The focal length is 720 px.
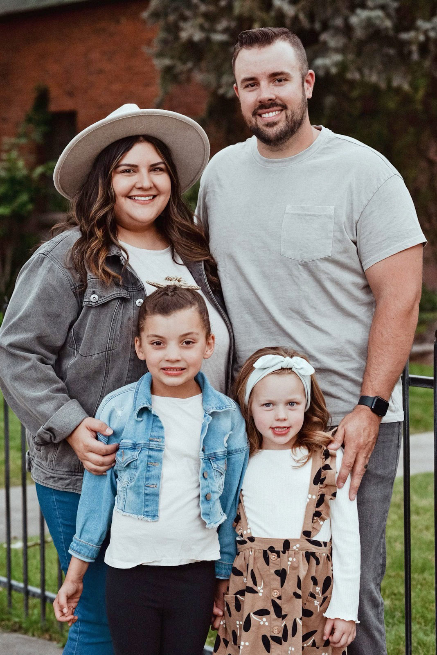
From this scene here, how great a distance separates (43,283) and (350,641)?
1.55 m

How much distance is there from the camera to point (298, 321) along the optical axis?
2.68 metres

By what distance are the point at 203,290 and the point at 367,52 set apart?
24.4ft

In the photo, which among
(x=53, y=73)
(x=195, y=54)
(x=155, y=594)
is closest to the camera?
(x=155, y=594)

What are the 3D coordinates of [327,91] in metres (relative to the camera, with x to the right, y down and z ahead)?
(1.58, -3.41, 10.48)

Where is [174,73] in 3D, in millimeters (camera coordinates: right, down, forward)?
(-648, -3768, 10766)

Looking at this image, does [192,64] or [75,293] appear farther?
[192,64]

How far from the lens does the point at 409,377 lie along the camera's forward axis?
2.76 m

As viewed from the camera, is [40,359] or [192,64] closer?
[40,359]

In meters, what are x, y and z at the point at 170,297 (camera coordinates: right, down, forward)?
(-0.16, -0.10, 2.38)

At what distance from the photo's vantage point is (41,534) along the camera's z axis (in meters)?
3.73

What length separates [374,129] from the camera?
11.3 metres

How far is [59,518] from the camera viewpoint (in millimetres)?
2572

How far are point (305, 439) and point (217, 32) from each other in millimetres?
8588

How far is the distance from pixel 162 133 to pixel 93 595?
1701 mm

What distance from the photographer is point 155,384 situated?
2.43 meters

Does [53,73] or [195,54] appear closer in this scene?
[195,54]

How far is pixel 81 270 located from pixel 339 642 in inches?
58.9

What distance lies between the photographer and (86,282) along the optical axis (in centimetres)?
251

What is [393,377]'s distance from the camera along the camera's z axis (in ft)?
8.34

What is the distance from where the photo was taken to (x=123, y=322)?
2527 mm

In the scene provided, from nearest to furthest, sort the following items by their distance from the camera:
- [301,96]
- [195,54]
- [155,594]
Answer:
1. [155,594]
2. [301,96]
3. [195,54]

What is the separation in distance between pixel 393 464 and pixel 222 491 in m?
0.73
